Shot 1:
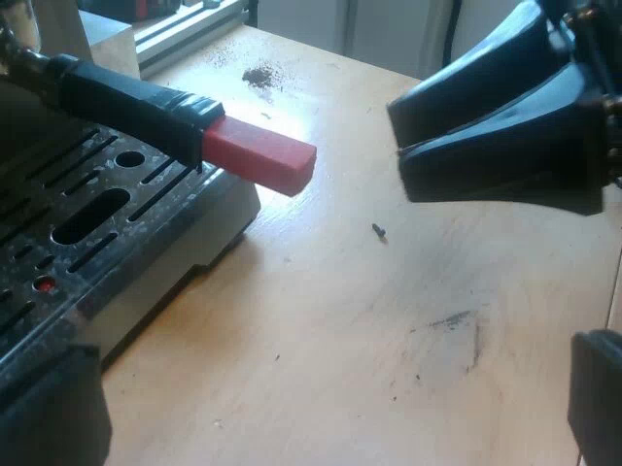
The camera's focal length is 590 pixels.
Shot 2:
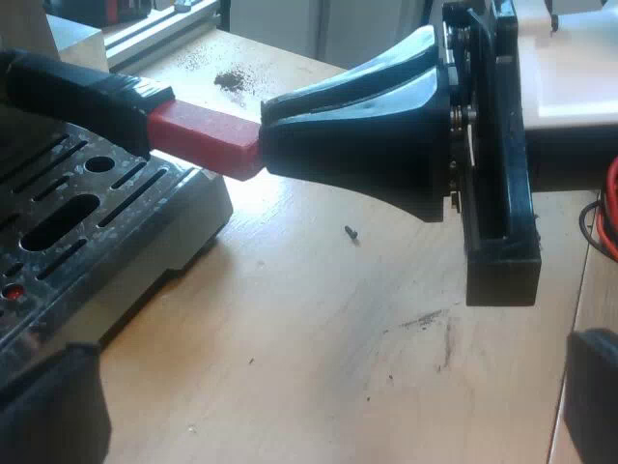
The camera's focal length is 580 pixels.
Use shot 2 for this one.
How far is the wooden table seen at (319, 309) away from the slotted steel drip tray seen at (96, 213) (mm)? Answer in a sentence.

The real-world distance between the wooden table seen at (319, 309) and the slotted steel drip tray seen at (96, 213) is approximately 152 mm.

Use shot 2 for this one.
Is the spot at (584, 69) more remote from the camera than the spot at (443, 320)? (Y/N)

N

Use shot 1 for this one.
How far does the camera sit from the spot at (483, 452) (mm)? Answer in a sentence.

Along the camera's viewing axis, the spot at (483, 452) is 323 mm out.

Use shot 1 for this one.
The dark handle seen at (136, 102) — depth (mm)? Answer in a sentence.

The dark handle seen at (136, 102) sits 258 mm from the camera.

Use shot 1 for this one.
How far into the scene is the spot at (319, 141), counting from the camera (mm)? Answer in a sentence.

In camera coordinates, the spot at (319, 141) has a depth of 535 mm.

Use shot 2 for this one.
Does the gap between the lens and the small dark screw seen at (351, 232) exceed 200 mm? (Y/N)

Y

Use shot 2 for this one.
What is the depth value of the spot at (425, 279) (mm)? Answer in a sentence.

Measured from the camera, the spot at (425, 279) is 423 mm away.

